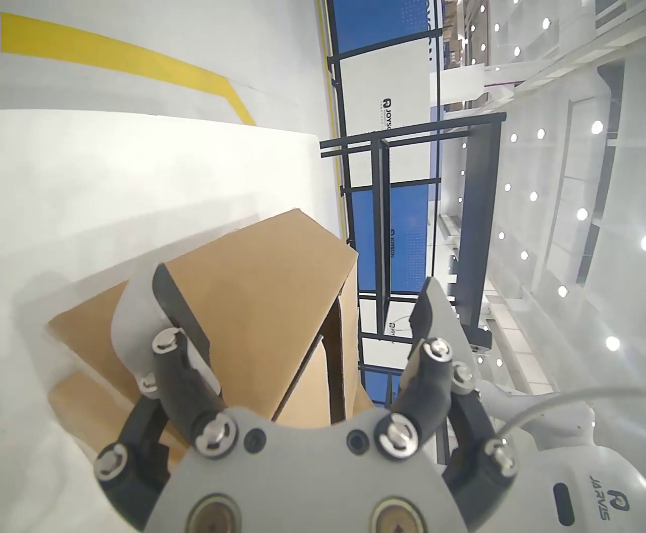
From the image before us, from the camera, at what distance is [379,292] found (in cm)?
96.8

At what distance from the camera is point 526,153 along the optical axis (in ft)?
16.12

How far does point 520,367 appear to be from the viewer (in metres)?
4.37

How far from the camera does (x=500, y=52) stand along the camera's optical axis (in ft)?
13.70

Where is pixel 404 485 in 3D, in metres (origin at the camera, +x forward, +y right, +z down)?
(0.050, 0.021, 0.047)

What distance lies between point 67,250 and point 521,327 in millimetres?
6886

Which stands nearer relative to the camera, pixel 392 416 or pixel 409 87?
pixel 392 416

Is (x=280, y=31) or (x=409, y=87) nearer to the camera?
(x=280, y=31)

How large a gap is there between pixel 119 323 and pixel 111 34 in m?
1.15

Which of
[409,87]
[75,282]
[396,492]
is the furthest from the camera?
[409,87]

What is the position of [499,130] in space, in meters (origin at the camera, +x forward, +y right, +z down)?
(0.631, 0.527, -0.385)

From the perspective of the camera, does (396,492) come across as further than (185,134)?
No

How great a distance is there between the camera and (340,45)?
243.9 cm

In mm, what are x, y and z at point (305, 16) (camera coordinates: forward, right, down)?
(1950, -31, -2191)

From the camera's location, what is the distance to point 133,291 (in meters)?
0.09

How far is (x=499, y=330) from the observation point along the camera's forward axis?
5185mm

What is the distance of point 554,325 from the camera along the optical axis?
4.67 metres

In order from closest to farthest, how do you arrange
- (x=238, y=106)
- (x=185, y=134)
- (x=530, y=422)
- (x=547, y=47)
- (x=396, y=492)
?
(x=396, y=492), (x=185, y=134), (x=530, y=422), (x=238, y=106), (x=547, y=47)

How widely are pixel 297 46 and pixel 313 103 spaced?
42.2 cm

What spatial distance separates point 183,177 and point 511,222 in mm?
7160

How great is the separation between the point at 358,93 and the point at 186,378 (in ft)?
10.48

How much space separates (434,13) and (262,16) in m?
1.74

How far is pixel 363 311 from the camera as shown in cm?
343.2
